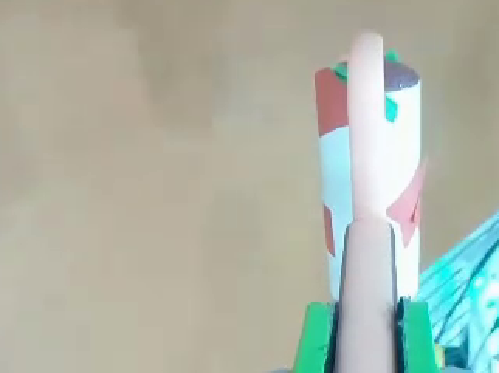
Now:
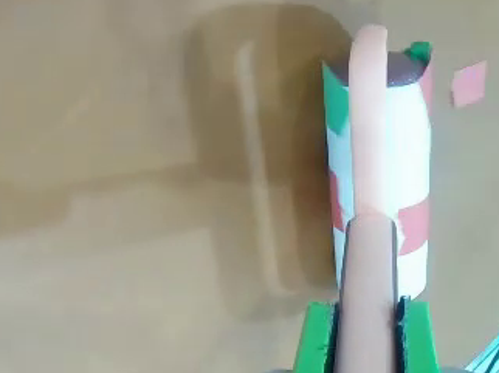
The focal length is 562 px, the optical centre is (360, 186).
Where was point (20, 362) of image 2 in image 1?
[63, 218]
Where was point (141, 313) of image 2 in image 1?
[138, 195]
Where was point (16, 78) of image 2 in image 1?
[73, 49]
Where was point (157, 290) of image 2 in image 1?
[148, 180]
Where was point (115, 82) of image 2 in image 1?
[125, 53]
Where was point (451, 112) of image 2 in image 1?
hidden
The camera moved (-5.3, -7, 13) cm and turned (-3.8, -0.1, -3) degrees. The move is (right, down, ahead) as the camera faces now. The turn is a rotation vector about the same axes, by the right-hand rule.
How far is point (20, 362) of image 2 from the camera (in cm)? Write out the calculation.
Match in image 1: (63, 218)
Lens distortion: too large to triangulate
Depth ~ 16.2 cm
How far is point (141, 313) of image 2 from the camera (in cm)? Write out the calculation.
Match in image 1: (138, 195)
Lens distortion: too large to triangulate
Depth ~ 19.3 cm
